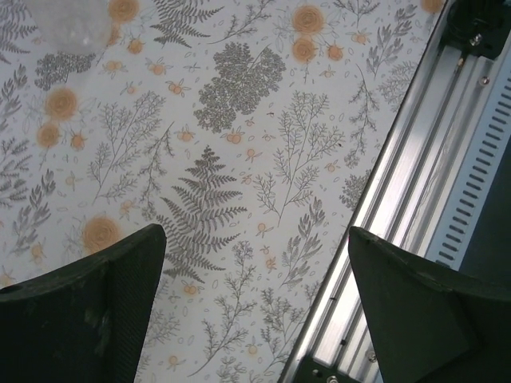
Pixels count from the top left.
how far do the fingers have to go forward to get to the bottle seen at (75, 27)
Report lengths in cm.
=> 32.2cm
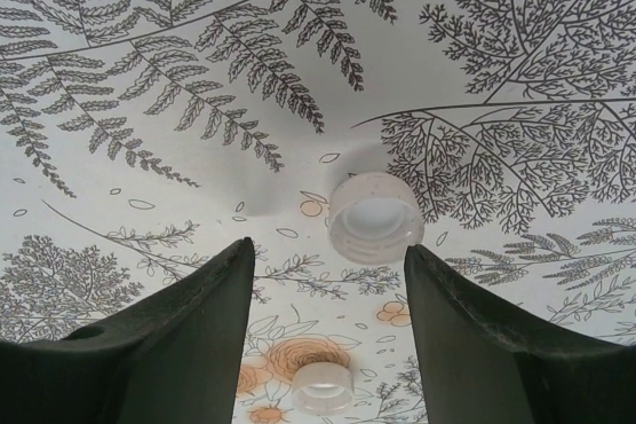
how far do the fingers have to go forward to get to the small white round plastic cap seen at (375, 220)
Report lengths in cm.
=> 0.9cm
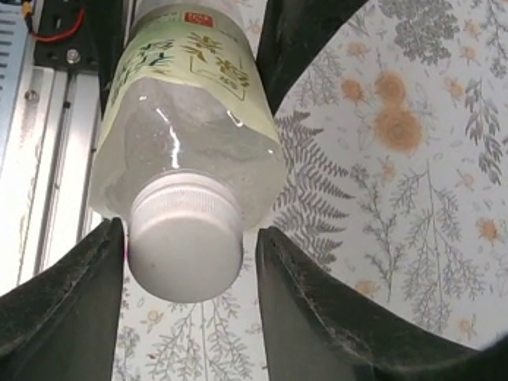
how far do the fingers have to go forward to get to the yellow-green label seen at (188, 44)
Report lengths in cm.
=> 7.9cm
